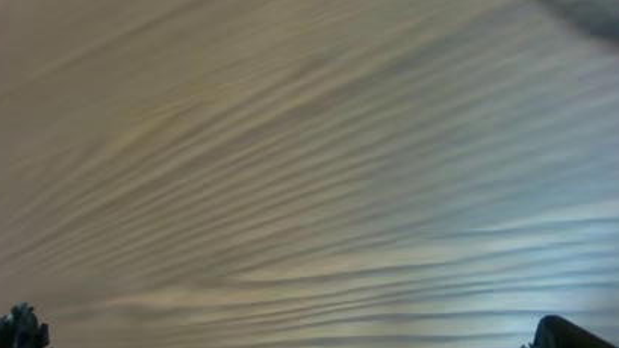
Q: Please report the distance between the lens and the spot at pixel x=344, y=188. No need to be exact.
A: 262 millimetres
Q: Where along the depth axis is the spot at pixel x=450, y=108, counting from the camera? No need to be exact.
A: 249 millimetres
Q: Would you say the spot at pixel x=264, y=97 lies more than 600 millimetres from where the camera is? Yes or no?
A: no
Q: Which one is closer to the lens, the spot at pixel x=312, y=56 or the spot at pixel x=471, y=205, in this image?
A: the spot at pixel x=471, y=205
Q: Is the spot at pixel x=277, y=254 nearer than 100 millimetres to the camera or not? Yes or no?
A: no
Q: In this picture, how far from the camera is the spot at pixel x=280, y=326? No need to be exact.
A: 255 millimetres
